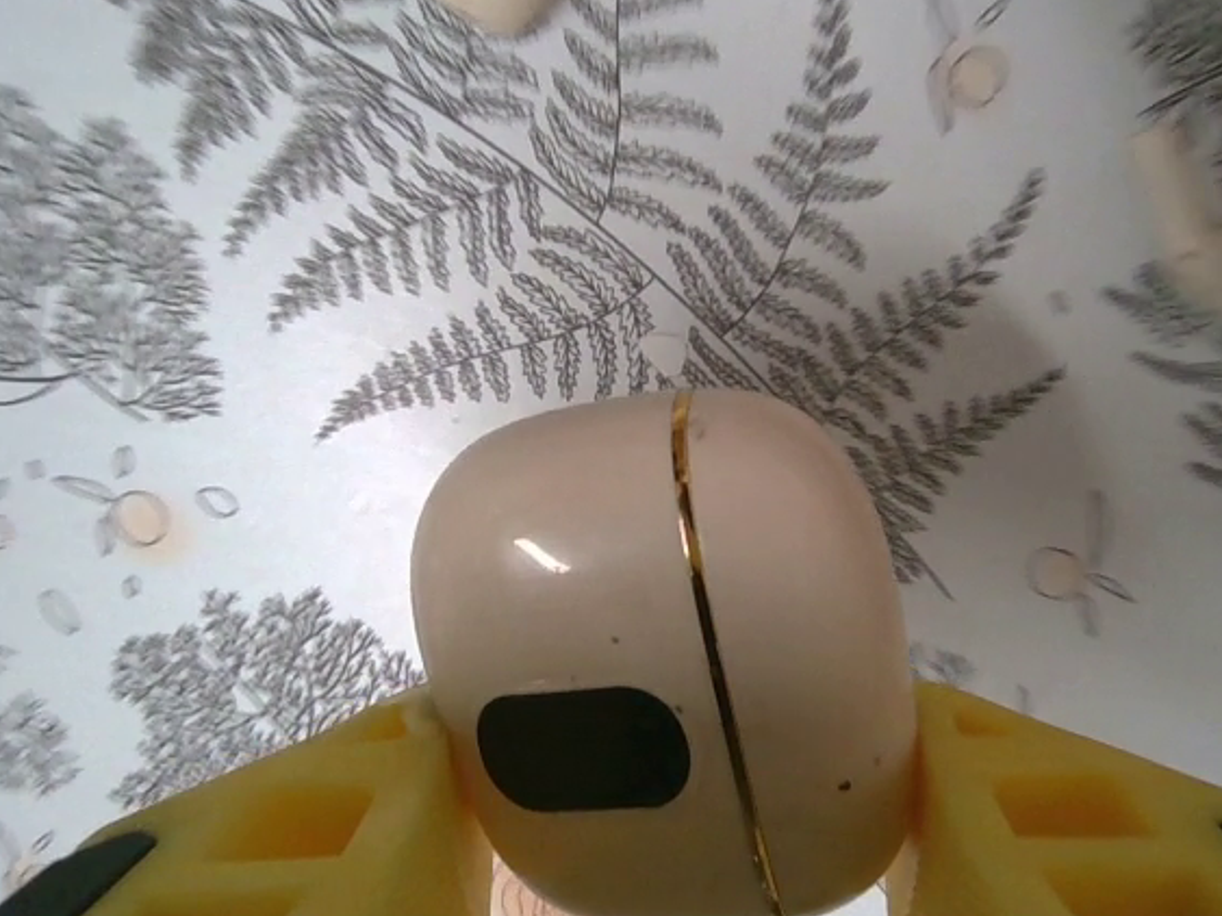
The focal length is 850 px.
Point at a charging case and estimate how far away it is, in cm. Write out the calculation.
Location: (654, 589)
Edges: (434, 695), (903, 633)
Apparent span = √((903 − 434)² + (695 − 633)²) = 473 px
Real span ≈ 4.4 cm
Distance from the camera = focal length × real span ÷ apparent span = 850 × 4.4 ÷ 473 = 7.9 cm
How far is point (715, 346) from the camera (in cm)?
12.6
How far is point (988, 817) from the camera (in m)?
0.07
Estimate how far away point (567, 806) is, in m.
0.08
